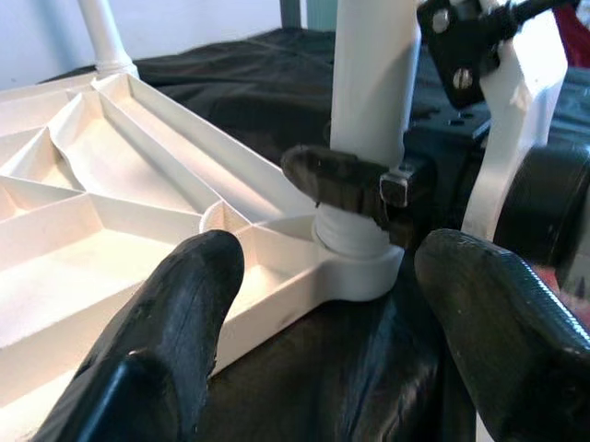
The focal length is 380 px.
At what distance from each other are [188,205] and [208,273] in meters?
0.196

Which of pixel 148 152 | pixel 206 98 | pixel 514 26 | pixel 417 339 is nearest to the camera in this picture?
pixel 514 26

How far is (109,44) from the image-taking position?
443 millimetres

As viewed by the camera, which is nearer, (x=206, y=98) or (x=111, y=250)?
(x=111, y=250)

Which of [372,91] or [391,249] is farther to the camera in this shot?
[391,249]

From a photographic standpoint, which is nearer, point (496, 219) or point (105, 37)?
point (496, 219)

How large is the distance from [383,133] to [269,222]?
8.3 centimetres

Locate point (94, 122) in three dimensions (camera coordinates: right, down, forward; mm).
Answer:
(-206, -104, 380)

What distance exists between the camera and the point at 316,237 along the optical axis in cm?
19.9

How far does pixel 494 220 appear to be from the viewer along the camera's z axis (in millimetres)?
126

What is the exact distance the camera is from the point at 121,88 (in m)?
0.436

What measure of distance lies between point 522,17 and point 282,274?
15.6 centimetres

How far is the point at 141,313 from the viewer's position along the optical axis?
6.3cm

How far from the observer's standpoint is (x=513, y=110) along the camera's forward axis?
11.8 centimetres

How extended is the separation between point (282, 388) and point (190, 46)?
674mm

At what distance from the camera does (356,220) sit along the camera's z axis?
0.584 ft

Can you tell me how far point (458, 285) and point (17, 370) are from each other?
0.171 meters

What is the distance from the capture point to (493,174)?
0.411 feet

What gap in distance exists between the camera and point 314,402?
0.163 metres

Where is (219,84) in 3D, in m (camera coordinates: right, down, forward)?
(-0.097, -0.172, 0.463)

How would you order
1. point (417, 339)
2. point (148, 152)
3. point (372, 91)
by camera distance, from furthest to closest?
point (148, 152) > point (417, 339) > point (372, 91)

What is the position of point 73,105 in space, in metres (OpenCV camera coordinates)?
(-0.224, -0.119, 0.374)

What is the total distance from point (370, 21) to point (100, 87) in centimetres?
38.5
